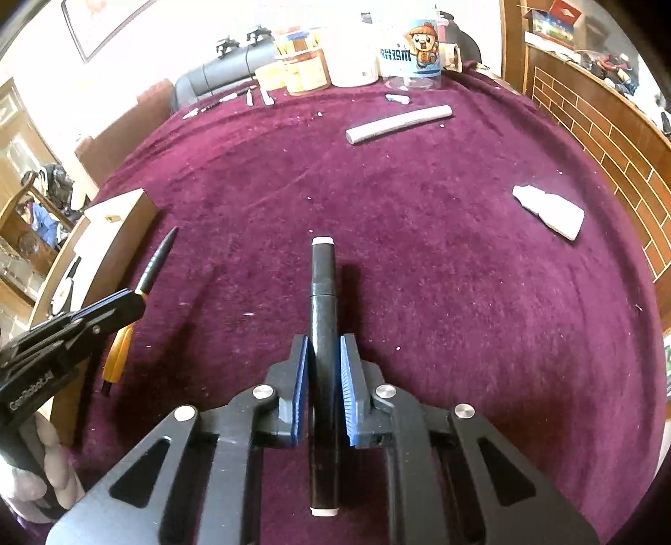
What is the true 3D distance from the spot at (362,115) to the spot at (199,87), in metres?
1.518m or so.
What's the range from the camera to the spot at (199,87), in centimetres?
That's 114.2cm.
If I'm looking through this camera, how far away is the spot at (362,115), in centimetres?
That's 27.5cm.
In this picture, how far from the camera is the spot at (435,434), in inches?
Close to 2.5in.
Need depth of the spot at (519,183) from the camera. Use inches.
It's 6.7in away.
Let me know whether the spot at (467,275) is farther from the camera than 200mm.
Nope.
